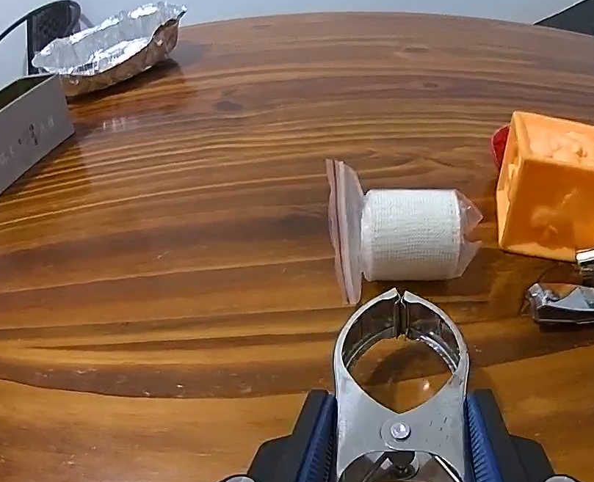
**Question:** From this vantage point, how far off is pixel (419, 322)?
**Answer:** 14.0 cm.

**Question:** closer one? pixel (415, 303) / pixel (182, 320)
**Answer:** Pixel (415, 303).

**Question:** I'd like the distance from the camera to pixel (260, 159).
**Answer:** 28.9 cm.

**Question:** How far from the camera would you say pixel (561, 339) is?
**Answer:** 16.1 cm.

